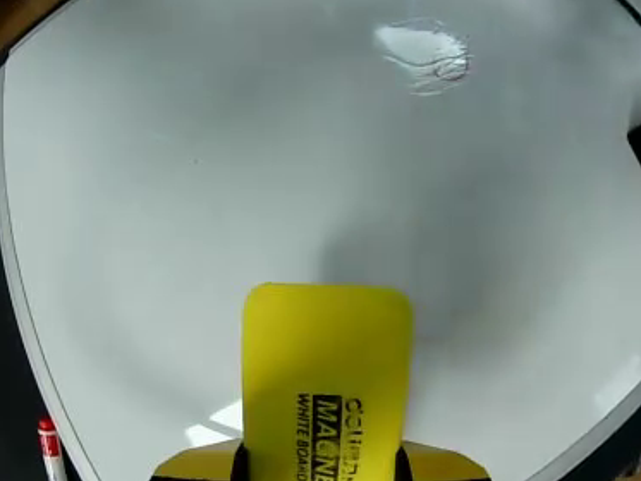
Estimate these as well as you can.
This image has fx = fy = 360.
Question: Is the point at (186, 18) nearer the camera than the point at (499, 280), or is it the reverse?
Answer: point at (499, 280)

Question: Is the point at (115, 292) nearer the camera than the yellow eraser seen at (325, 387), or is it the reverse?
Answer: yellow eraser seen at (325, 387)

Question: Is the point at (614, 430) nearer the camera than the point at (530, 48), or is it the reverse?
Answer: point at (614, 430)

